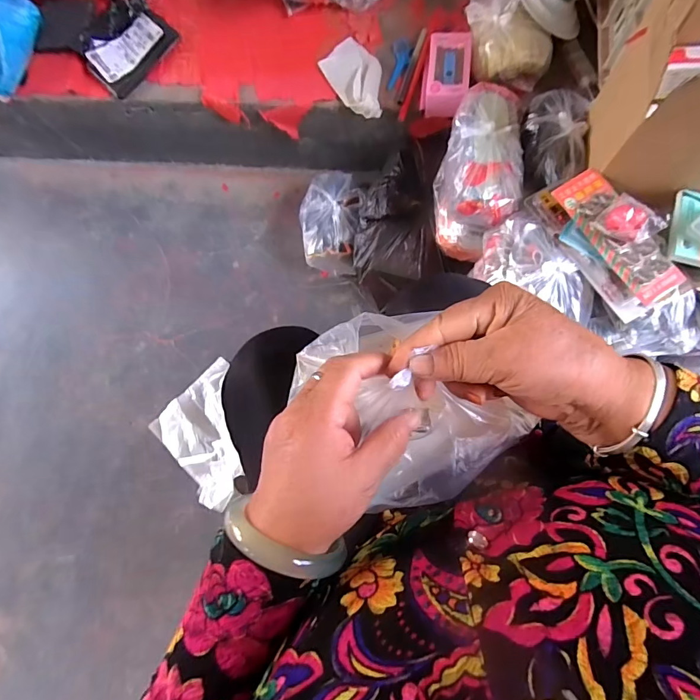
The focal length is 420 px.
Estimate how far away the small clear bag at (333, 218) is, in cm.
80.3
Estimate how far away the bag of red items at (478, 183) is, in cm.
62.5
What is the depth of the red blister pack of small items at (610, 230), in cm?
50.3
